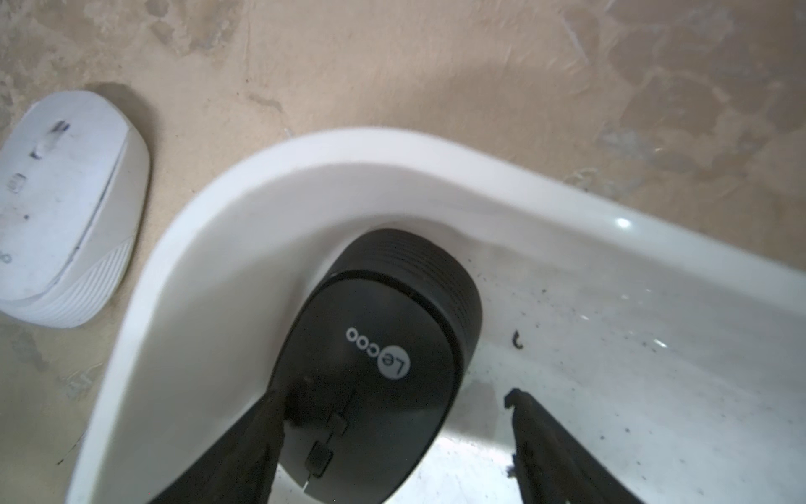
Query: how much up/down does the arm need to go, in the gripper frame, to face the white mouse located at (74, 154) straight on
Result: 6.9 centimetres up
Query: How far away along the pointing direction is the white mouse located at (74, 154) from the gripper fingertips?
Result: Around 5.5 centimetres
Query: Before approaching the black oval plastic mouse located at (373, 359), how far must I move horizontally and vertically to be lined up?
Result: 0.8 centimetres left, then 2.3 centimetres up
Query: For alignment with the white mouse located at (74, 154), what lateral step should the arm take?
Result: 13.3 centimetres left
